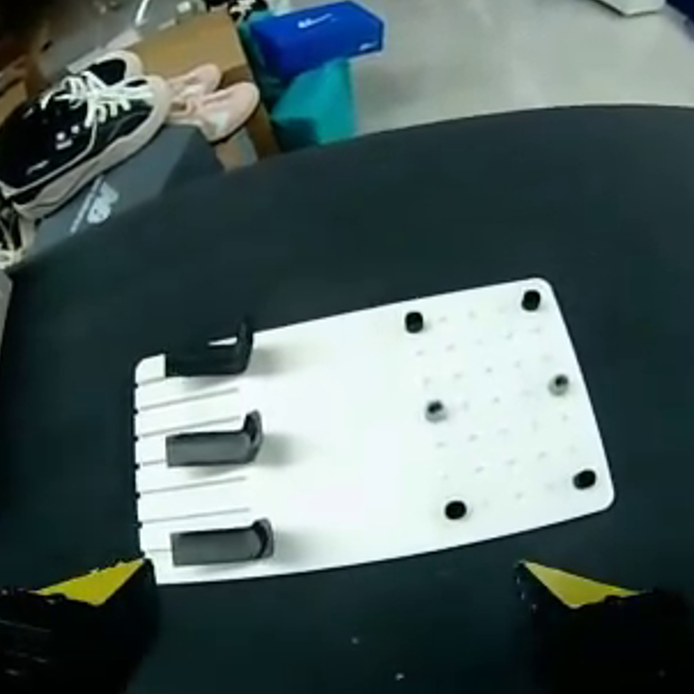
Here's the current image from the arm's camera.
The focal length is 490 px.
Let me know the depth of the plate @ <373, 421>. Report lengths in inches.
roughly 11.5 inches
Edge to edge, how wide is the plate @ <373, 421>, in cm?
roughly 15.8 centimeters
